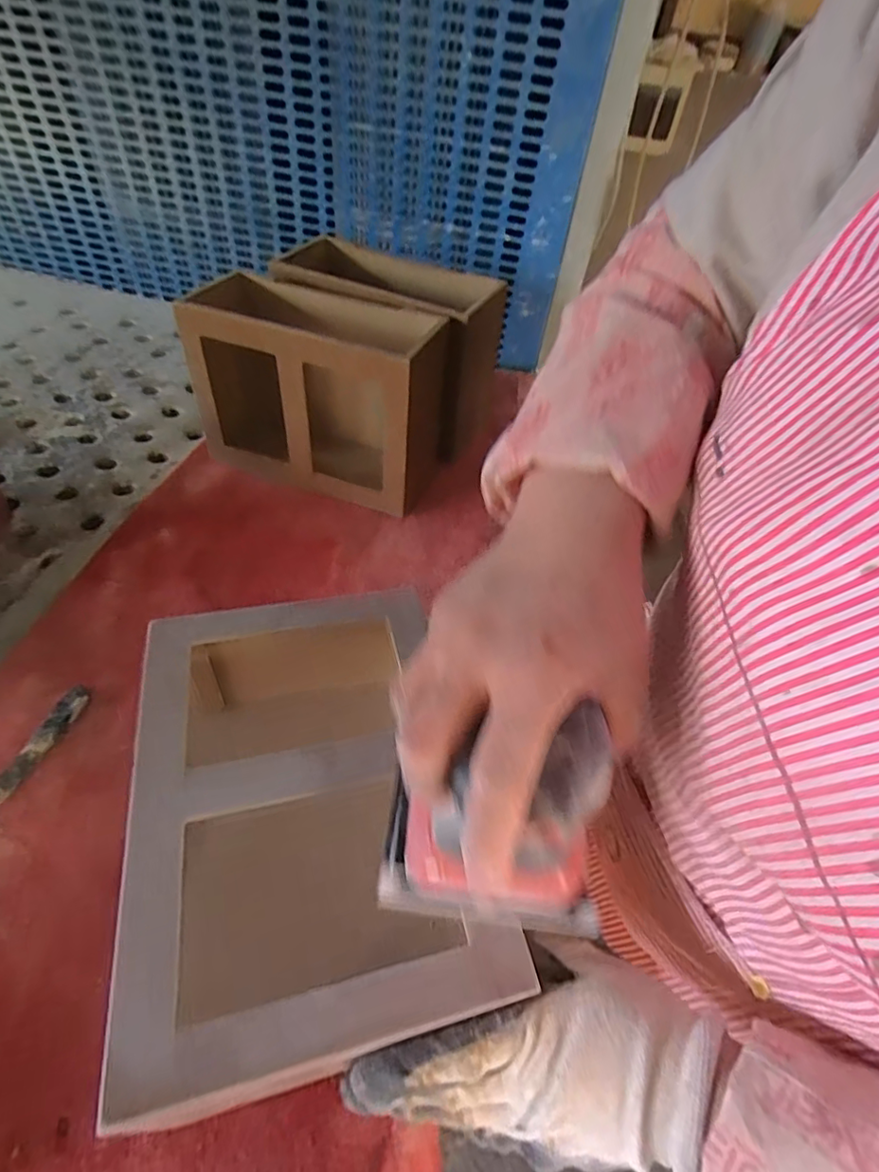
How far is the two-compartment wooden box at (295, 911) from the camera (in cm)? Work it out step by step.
Edge pixels: (315, 599), (315, 1080)
Real size ~ 32.9 cm
Apparent size = 1080 - 599 = 481 px
Focal length ~ 560 px
Depth = focal length * real size / apparent size = 560 * 32.9 / 481 = 38.3 cm
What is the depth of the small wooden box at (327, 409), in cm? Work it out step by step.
Edge pixels: (176, 325), (444, 385)
Real size ~ 33.2 cm
Apparent size = sqrt((444 - 176)**2 + (385 - 325)**2) = 275 px
Depth = focal length * real size / apparent size = 560 * 33.2 / 275 = 67.6 cm
